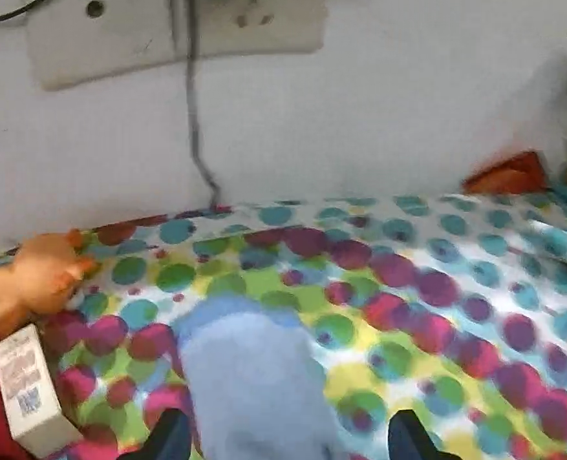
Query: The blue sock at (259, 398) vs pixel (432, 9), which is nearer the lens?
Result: blue sock at (259, 398)
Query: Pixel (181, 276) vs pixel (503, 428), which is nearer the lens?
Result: pixel (503, 428)
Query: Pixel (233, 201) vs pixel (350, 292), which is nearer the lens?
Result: pixel (350, 292)
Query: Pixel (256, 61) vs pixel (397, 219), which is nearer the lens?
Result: pixel (256, 61)
